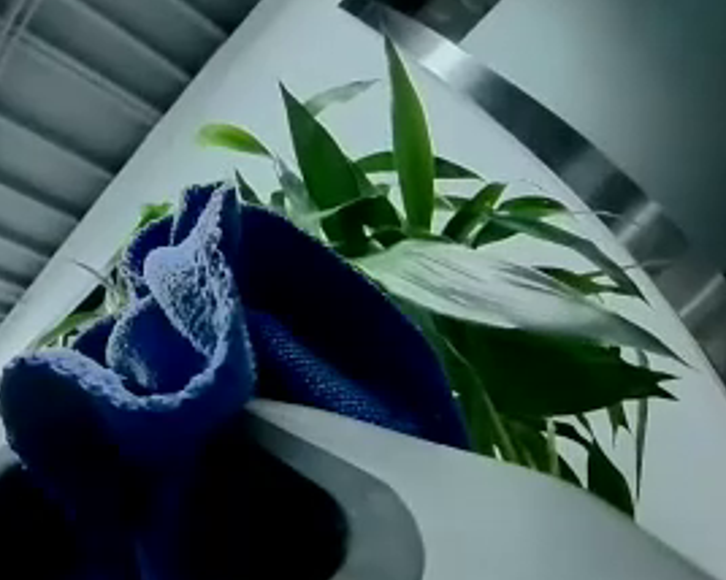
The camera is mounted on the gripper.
Quick one: depth of pixel x=245, y=77?
178 centimeters.
How far is it from pixel x=182, y=6 over to pixel x=253, y=79?
70 centimeters.
Is pixel x=172, y=4 less than 100 centimeters from the camera? Yes or no?
No.
please estimate depth for pixel x=182, y=6
176 centimeters.
Say the depth of pixel x=253, y=79.
173 centimeters.
Tell me the distance from the viewpoint to pixel x=337, y=6.
152 centimeters.
Please estimate how far pixel x=185, y=77 lies from pixel x=172, y=4.
47 centimeters.
